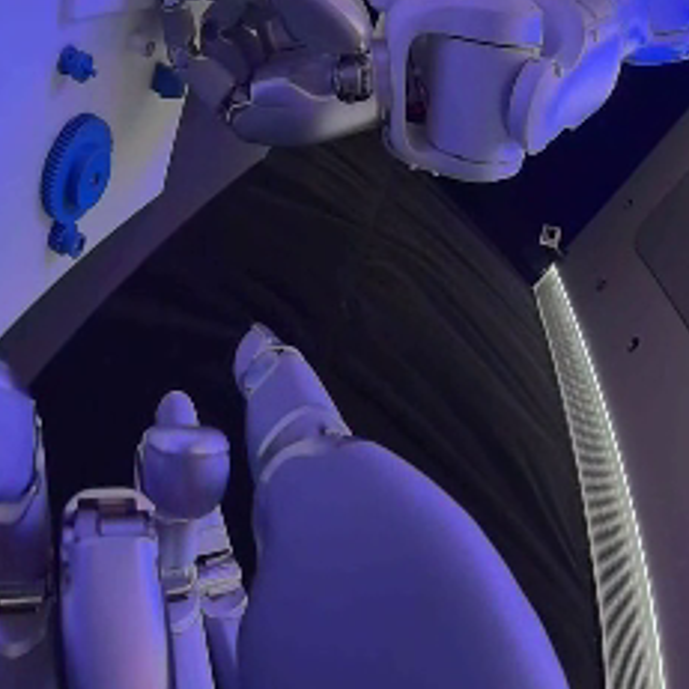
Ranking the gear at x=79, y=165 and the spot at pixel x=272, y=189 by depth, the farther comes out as the spot at pixel x=272, y=189.
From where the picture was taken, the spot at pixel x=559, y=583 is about 3.9 feet away.
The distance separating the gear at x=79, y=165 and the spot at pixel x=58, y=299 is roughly 0.4 feet.
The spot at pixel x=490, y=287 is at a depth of 7.3 feet.
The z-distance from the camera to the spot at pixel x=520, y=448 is 4.8 feet.
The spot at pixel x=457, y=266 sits 6.7 feet from the camera.
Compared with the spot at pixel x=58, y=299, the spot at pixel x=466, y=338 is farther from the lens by 4.4 feet.
